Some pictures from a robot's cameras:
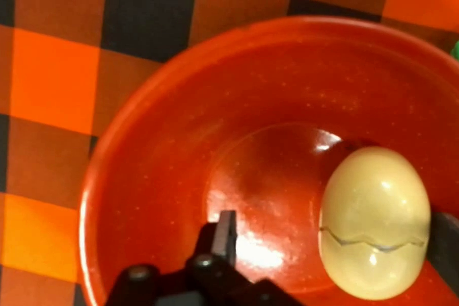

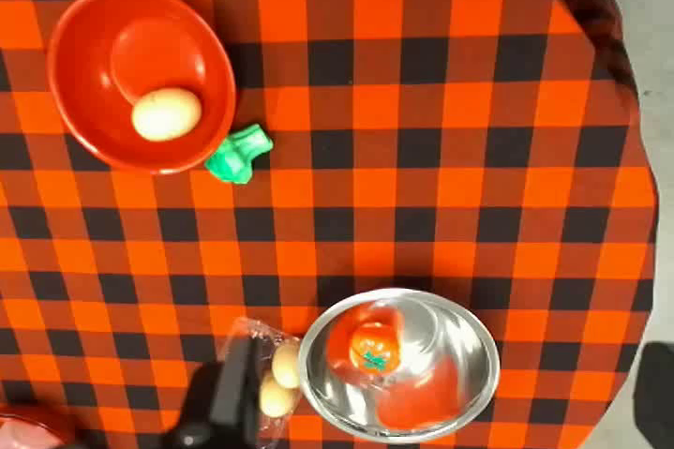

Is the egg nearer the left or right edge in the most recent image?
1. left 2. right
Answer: 1.
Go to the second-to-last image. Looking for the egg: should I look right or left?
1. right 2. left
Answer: 1.
